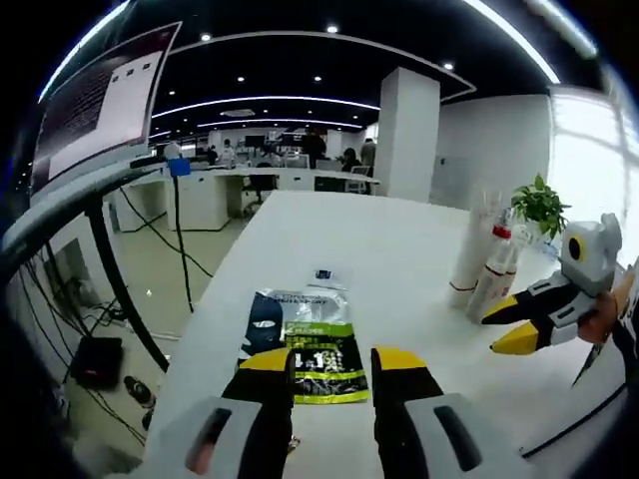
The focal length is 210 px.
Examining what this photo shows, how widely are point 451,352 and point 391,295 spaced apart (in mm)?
120

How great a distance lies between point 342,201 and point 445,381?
79.8 centimetres

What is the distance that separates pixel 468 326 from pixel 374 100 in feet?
15.851

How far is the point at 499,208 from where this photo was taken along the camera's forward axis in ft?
0.706

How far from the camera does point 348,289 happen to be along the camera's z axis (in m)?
0.291

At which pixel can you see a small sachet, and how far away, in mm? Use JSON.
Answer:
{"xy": [321, 275], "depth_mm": 318}

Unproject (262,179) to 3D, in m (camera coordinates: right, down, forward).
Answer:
(-1.013, -1.106, 2.931)

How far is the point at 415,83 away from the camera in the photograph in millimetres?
1995

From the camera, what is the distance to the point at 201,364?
0.480ft

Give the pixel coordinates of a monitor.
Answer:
(99, 101)

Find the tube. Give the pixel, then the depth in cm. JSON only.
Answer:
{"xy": [469, 261], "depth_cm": 23.7}

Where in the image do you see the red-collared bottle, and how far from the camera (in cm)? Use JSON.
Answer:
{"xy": [496, 271], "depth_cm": 20.1}

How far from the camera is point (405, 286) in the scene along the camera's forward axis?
30.9 centimetres

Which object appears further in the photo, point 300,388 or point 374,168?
point 374,168

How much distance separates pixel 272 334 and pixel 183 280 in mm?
1607

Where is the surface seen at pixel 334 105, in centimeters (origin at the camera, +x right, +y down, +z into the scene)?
(14.1, -370.6, 436.9)

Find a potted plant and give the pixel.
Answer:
[539, 205]

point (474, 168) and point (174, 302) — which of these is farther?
point (474, 168)

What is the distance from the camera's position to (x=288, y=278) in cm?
30.3

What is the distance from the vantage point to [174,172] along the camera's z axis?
1.976 meters

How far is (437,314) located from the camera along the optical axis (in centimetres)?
24.9

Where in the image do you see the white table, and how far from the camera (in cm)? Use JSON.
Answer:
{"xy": [399, 239], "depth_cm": 50.0}

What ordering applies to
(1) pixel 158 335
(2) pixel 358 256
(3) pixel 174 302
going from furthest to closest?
(3) pixel 174 302 → (1) pixel 158 335 → (2) pixel 358 256
